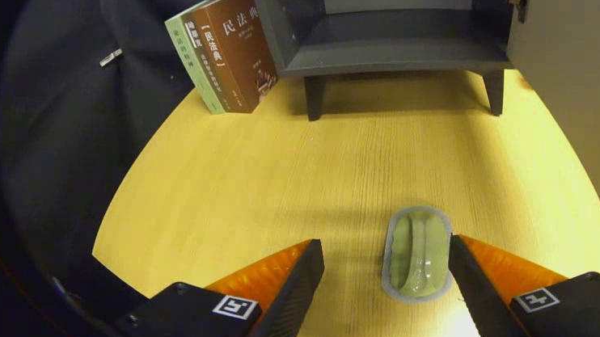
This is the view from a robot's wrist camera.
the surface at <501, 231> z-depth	23.9 centimetres
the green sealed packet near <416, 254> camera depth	23.6 centimetres
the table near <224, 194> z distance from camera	41.7 centimetres
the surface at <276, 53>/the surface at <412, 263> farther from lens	The surface at <276, 53>
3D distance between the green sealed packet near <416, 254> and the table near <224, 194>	30.0 centimetres
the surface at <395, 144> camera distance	37.9 centimetres
